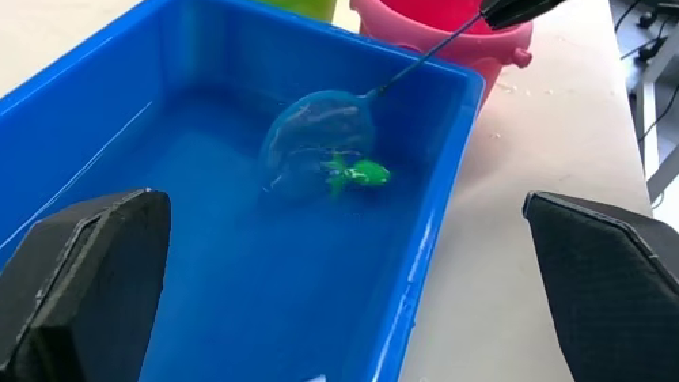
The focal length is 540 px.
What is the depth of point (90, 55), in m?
0.239
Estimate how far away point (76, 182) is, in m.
0.259
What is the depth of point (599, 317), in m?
0.076
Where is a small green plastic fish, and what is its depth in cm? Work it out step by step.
Location: (364, 173)
Opposite edges: (331, 175), (381, 165)
Size in the image = √((381 - 331)² + (175 - 165)²) = 51 px
True size ≈ 2.9 cm
Distance from the camera = focal length · true size / size in the image = 540 · 2.9 / 51 = 30.7 cm
